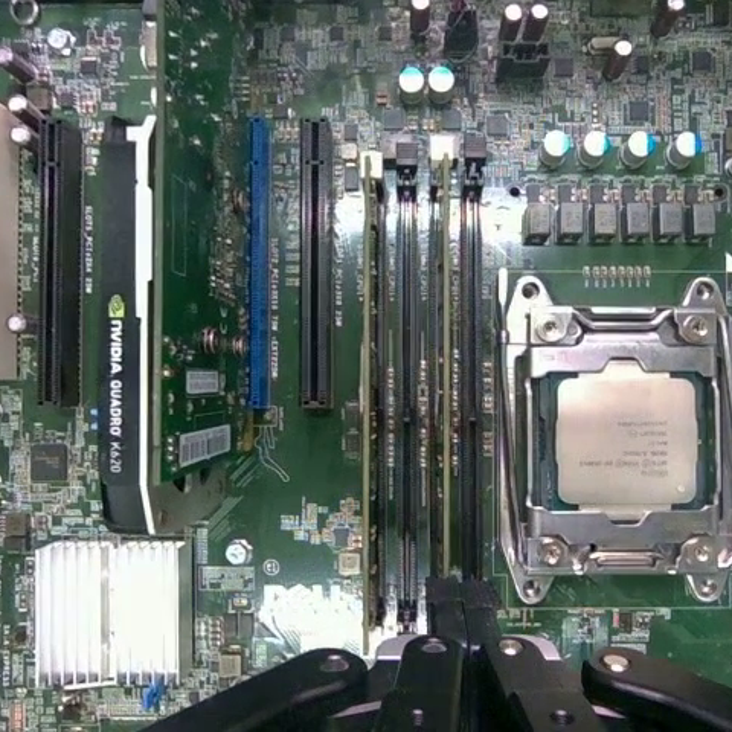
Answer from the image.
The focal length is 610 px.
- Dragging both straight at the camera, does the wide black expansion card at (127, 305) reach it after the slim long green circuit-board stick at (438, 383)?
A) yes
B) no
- B) no
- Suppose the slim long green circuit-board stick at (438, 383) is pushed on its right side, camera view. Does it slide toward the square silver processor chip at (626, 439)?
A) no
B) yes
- A) no
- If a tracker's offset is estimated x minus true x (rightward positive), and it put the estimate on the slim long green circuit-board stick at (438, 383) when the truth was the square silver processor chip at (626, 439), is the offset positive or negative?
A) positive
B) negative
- B) negative
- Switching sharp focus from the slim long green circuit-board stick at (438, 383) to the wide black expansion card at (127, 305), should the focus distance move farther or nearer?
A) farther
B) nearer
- B) nearer
